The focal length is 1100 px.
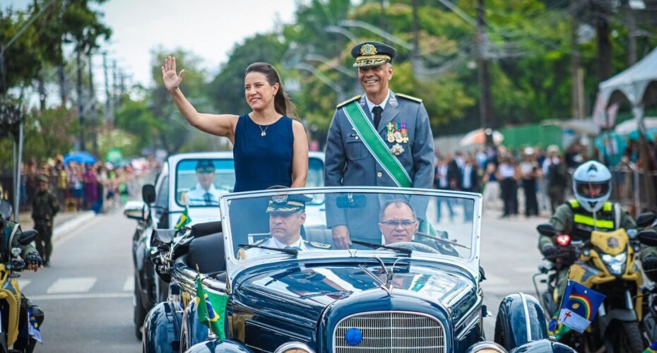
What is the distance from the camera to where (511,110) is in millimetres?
74750

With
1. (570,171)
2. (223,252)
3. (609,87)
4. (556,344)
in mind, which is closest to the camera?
(556,344)

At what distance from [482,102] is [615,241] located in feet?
116

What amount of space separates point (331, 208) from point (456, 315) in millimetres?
1049

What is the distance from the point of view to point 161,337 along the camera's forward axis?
21.6 feet

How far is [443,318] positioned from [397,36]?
73.2 m

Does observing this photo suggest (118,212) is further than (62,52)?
Yes

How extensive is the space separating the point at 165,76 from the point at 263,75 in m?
0.64

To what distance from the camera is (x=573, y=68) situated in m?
45.8

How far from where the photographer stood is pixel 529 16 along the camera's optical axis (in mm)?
70625

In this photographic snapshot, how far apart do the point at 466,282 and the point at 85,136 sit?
68.0 metres

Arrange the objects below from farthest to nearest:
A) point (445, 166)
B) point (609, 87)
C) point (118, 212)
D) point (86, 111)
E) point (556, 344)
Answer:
point (86, 111), point (118, 212), point (445, 166), point (609, 87), point (556, 344)

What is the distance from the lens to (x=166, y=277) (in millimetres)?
7879

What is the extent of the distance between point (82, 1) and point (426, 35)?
44.4 m

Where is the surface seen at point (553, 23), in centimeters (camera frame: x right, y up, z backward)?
(1409, 957, -6912)

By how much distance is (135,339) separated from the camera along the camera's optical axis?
10.8 m

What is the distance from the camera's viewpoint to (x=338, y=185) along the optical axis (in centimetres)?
751

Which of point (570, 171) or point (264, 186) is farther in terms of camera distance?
point (570, 171)

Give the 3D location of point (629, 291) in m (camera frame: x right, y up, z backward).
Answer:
(2.28, -0.87, -8.34)

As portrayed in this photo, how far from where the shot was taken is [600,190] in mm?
8922

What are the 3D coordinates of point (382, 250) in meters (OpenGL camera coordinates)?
(0.29, -0.41, -6.01)

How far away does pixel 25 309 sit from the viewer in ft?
27.2
